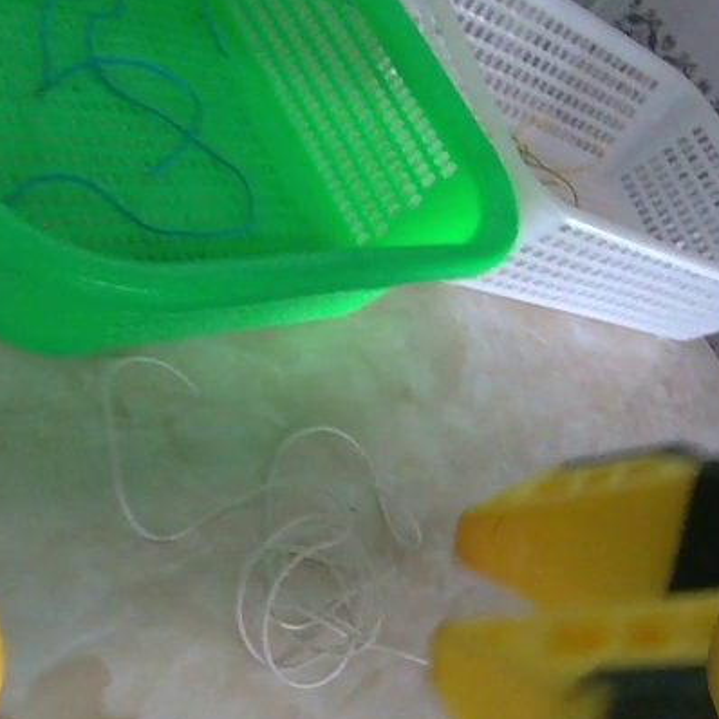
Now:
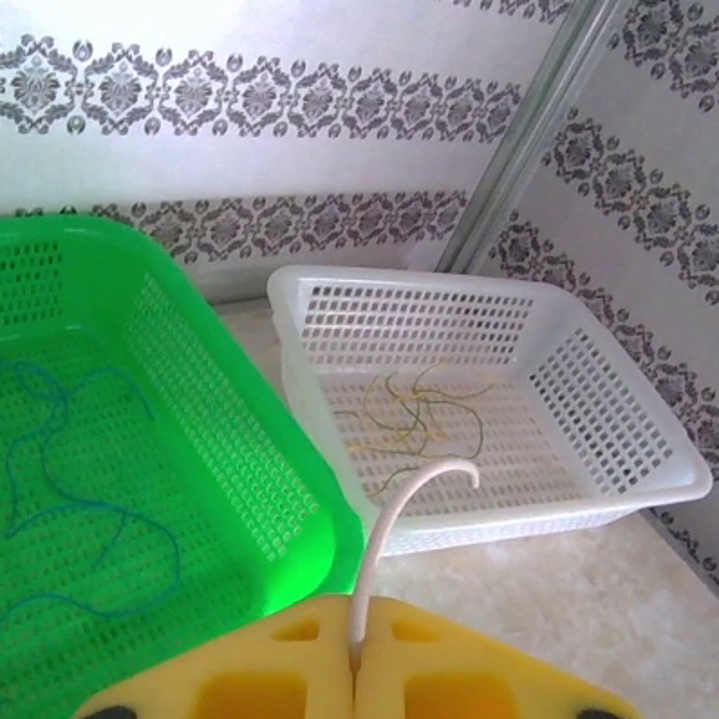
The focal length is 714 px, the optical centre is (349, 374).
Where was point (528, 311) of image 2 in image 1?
[647, 96]
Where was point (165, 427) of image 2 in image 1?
[239, 66]
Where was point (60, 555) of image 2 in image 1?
[101, 150]
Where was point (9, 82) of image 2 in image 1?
out of view
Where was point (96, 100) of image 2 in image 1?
out of view
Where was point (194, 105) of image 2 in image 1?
out of view
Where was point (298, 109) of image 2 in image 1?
out of view
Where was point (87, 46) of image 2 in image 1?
out of view
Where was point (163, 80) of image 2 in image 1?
out of view
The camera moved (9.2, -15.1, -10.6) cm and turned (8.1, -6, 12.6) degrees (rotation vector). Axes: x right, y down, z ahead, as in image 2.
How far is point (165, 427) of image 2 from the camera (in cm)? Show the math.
Same point in image 1: (239, 66)
Lens distortion: small
With the camera's turn undone = (239, 66) rotated by (-8.1, 6, -12.6) degrees = (268, 203)
Parallax in y = 203 − 427 = -224 px
Pixels from centre = 203 − 374 = -171 px
Depth = (focal length × move down − pixels from centre × move ahead) / parallax = (714 × (-15.1) − (-171) × (-10.6)) / (-224) = (-10781.4 − 1812.6) / (-224) = -12594 / (-224) = 56.2 cm
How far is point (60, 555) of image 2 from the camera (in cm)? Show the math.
Same point in image 1: (101, 150)
Lens distortion: small
With the camera's turn undone = (101, 150) rotated by (-8.1, 6, -12.6) degrees = (158, 309)
Parallax in y = 309 − 555 = -246 px
Pixels from centre = 309 − 374 = -65 px
Depth = (focal length × move down − pixels from centre × move ahead) / parallax = (714 × (-15.1) − (-65) × (-10.6)) / (-246) = (-10781.4 − 689) / (-246) = -11470.4 / (-246) = 46.6 cm
